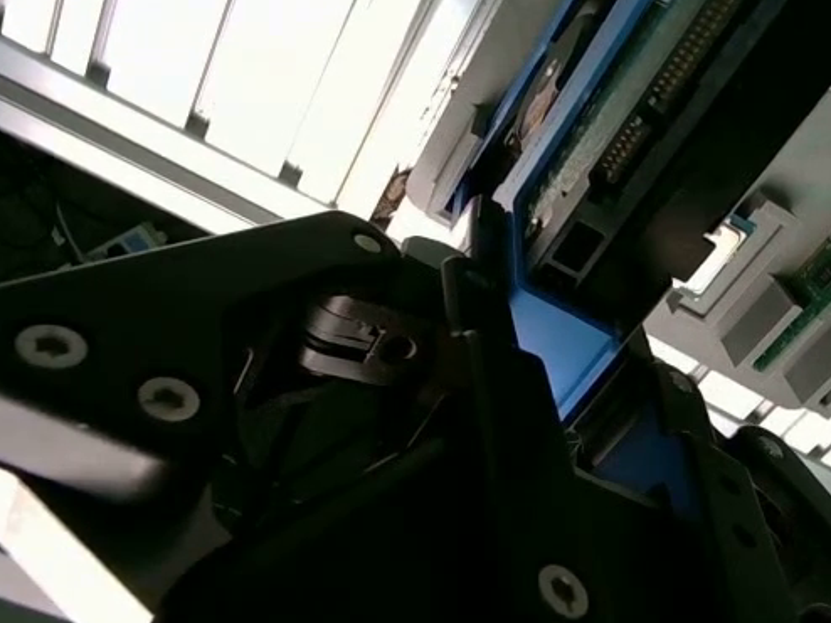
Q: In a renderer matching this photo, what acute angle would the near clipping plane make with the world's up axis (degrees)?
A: 61
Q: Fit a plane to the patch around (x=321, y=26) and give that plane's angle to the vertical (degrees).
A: 90
